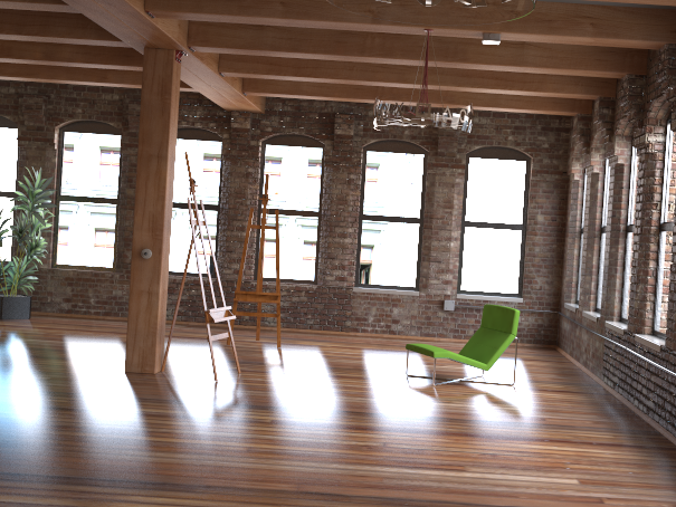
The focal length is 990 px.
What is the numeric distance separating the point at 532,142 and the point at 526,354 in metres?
3.09

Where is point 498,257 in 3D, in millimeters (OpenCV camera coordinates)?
(2332, 56, 14216)

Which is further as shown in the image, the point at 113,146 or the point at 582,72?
the point at 113,146

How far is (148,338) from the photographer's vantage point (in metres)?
9.54

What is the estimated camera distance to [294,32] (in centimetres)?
939

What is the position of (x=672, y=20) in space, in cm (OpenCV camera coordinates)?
(264, -185, 767)

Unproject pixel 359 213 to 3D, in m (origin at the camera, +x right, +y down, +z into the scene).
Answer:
(0.31, -0.57, 14.35)

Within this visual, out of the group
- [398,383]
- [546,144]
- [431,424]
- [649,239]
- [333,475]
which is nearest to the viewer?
[333,475]

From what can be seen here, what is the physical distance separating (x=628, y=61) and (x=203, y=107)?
696cm

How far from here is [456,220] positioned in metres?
14.1

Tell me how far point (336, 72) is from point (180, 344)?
378 centimetres

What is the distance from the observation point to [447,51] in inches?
365

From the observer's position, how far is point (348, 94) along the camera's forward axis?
1229 cm

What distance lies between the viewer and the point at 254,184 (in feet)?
47.1

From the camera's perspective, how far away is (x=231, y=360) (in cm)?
1085

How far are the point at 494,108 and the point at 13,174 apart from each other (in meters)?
7.15

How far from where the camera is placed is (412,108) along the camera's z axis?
7539 mm

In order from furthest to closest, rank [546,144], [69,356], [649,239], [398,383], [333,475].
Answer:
[546,144] > [69,356] > [398,383] > [649,239] > [333,475]

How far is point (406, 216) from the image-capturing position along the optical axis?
47.0 feet

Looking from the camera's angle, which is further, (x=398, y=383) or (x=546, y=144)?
(x=546, y=144)

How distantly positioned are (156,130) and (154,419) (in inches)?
127

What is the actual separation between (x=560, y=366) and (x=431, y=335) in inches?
105

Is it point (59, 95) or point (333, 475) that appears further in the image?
point (59, 95)
